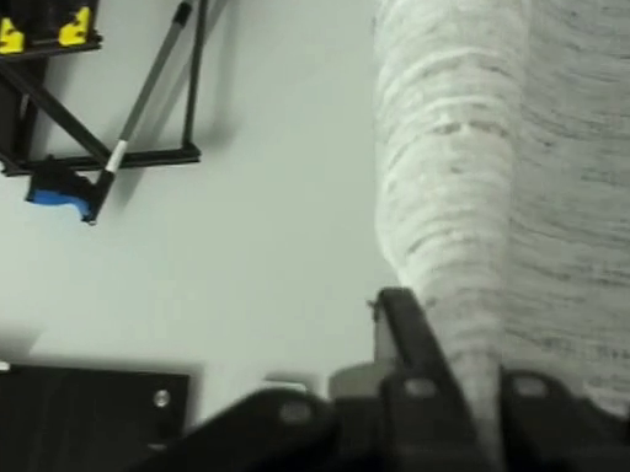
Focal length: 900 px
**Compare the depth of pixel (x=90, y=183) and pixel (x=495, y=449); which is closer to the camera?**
pixel (x=495, y=449)

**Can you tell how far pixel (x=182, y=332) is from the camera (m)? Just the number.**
1.60

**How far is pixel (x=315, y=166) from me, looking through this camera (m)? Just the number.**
1.73

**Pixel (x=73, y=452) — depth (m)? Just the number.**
1.51

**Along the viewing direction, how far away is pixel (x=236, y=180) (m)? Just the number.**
1.74

